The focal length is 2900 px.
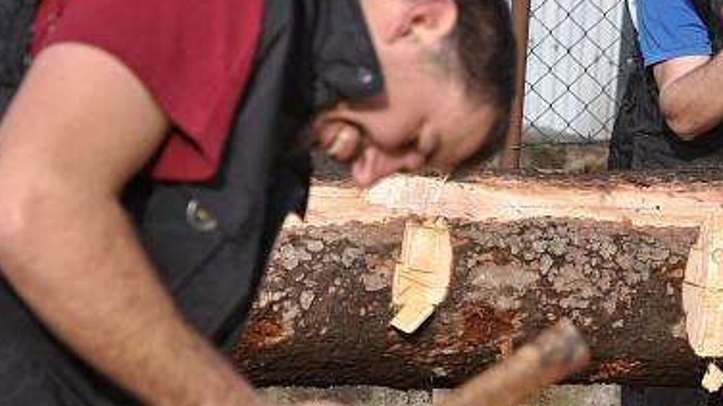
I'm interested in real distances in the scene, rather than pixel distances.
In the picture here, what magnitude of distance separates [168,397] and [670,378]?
3.80m

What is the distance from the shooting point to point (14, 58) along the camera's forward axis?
3450mm

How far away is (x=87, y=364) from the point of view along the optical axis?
3.56 meters

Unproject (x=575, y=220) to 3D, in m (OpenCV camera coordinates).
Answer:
(0.50, 0.04, 6.80)

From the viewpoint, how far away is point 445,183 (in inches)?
264

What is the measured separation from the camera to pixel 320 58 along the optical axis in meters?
3.52

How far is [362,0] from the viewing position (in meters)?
3.53

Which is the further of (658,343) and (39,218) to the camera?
(658,343)

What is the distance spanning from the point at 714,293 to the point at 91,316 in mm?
3604

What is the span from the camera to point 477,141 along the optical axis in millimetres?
3688

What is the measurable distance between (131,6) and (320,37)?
0.41 meters

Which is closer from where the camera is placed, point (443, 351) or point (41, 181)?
point (41, 181)

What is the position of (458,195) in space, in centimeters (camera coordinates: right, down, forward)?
(22, -2, 672)

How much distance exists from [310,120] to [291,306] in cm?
279

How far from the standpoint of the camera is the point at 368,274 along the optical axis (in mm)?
6507

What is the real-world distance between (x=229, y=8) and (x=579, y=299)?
3.45 meters

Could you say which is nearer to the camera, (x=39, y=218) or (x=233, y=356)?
(x=39, y=218)

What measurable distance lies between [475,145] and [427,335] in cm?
295

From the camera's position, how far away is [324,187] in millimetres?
6631

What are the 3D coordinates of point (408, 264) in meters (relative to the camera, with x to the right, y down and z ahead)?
(0.11, 0.14, 6.50)

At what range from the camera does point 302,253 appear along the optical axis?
6462mm
